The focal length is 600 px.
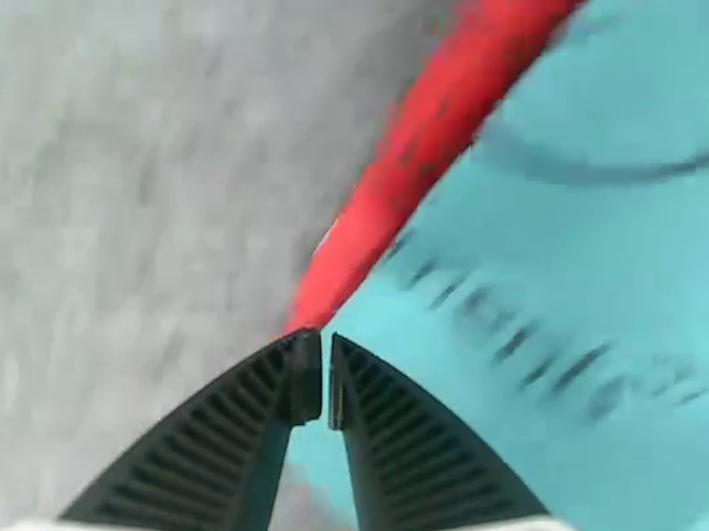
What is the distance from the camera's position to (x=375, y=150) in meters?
0.18

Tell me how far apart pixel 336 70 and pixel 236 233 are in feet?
0.20

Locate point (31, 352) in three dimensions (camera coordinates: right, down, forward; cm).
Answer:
(-11.0, 3.0, 21.0)

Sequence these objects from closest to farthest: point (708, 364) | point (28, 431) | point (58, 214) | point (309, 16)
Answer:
point (708, 364)
point (309, 16)
point (58, 214)
point (28, 431)

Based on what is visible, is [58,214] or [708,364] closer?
[708,364]

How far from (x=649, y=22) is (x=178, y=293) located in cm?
15.4

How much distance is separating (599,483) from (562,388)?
2.4cm

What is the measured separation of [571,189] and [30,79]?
0.16 m

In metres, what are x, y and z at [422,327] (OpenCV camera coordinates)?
(0.016, 0.015, 0.146)

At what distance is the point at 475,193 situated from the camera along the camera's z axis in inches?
5.28

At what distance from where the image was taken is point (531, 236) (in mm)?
133

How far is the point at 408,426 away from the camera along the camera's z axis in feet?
0.34

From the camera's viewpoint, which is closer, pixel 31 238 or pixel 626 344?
pixel 626 344

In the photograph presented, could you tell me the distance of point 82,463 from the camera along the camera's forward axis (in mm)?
224

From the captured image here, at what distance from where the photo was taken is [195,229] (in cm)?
19.3

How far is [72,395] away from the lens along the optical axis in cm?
21.5

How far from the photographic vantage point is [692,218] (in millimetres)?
124

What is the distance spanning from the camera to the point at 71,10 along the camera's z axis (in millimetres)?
172

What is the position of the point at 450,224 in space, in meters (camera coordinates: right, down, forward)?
(0.022, -0.010, 0.138)

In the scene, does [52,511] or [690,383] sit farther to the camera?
[52,511]

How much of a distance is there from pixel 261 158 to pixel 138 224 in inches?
1.79

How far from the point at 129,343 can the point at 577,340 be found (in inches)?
5.74

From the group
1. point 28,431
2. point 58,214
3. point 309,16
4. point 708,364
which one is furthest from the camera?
point 28,431
